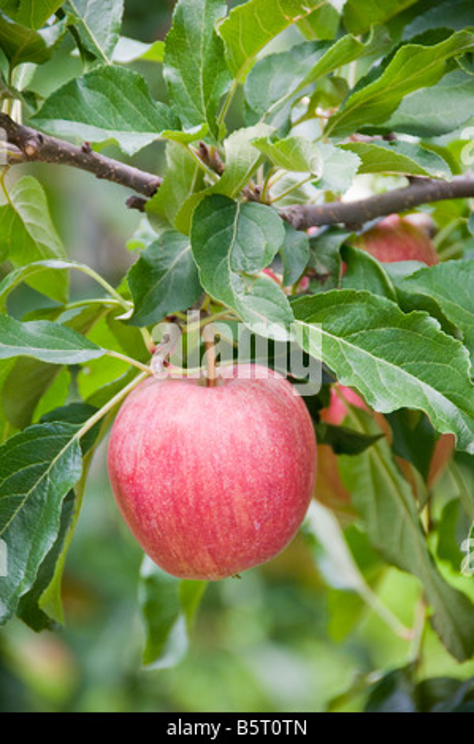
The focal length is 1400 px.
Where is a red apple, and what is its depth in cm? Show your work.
Location: (213, 470)
Opposite edges: (151, 558), (281, 375)
Apparent span = √((281 − 151)² + (558 − 375)²) = 224 px
Physical span ≈ 8.2 cm
Depth = focal length × physical span ÷ apparent span = 1400 × 8.2 ÷ 224 = 51.2 cm
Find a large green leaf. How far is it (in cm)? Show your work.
Location: (111, 111)
Opposite edges: (45, 103), (203, 130)
Apparent span = √((203 − 45)² + (130 − 103)²) = 160 px
Physical span ≈ 5.8 cm
Depth = focal length × physical span ÷ apparent span = 1400 × 5.8 ÷ 160 = 50.8 cm
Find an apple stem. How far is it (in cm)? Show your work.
Location: (210, 356)
Opposite edges: (210, 325), (211, 387)
Apparent span = √((211 − 210)² + (387 − 325)²) = 62 px
Physical span ≈ 2.4 cm
Depth = focal length × physical span ÷ apparent span = 1400 × 2.4 ÷ 62 = 54.2 cm
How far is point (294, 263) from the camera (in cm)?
53.4
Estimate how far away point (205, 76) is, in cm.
51.9
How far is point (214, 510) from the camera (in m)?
0.508
